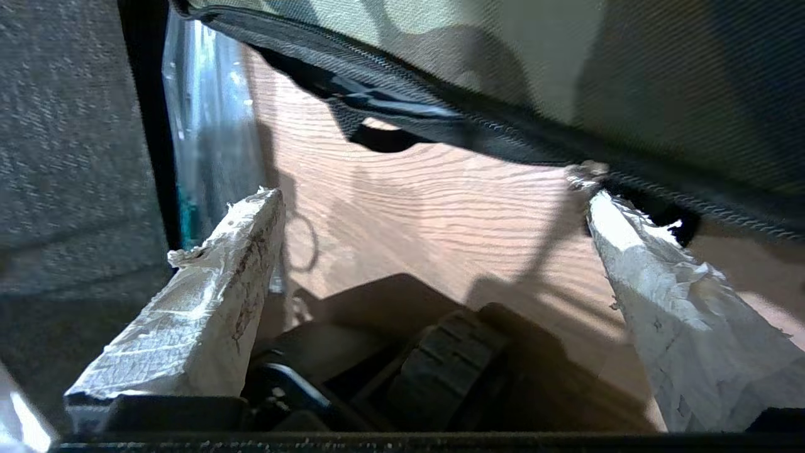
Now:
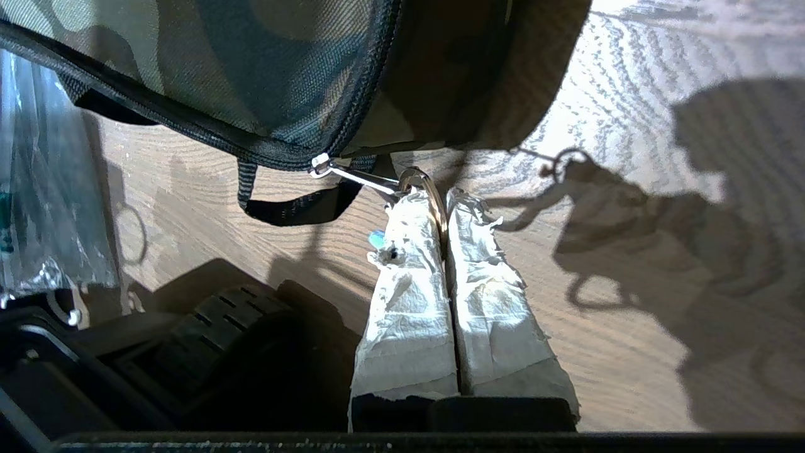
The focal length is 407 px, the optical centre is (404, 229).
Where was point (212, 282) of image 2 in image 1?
[395, 296]
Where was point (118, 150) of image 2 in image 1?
[292, 159]
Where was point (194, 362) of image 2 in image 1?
[432, 407]
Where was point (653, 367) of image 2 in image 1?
out of view
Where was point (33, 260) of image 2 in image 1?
hidden
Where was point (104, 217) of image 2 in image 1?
hidden
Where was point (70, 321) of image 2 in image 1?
hidden
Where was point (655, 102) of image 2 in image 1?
out of view
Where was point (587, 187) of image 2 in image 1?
out of view
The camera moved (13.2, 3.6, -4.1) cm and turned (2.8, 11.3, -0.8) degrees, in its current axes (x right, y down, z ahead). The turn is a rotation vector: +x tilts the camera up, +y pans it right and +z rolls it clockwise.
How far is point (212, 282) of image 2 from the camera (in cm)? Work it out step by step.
In image 1: (395, 296)
Lens distortion: small
Corrected for the turn = (395, 296) rotated by (-2.8, -11.3, 0.8) degrees = (312, 318)
Shift in x = 312 - 212 = 100 px
Pixels from centre = 312 - 404 = -92 px
Depth = (focal length * move right - pixels from centre * move ahead) / shift = (407 * 13.2 - (-92) * (-4.1)) / 100 = (5372.4 - 377.2) / 100 = 4995.2 / 100 = 50.0 cm
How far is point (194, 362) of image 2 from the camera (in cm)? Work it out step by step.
In image 1: (432, 407)
Lens distortion: small
Corrected for the turn = (432, 407) rotated by (-2.8, -11.3, 0.8) degrees = (348, 432)
Shift in x = 348 - 194 = 154 px
Pixels from centre = 348 - 404 = -56 px
Depth = (focal length * move right - pixels from centre * move ahead) / shift = (407 * 13.2 - (-56) * (-4.1)) / 154 = (5372.4 - 229.6) / 154 = 5142.8 / 154 = 33.4 cm
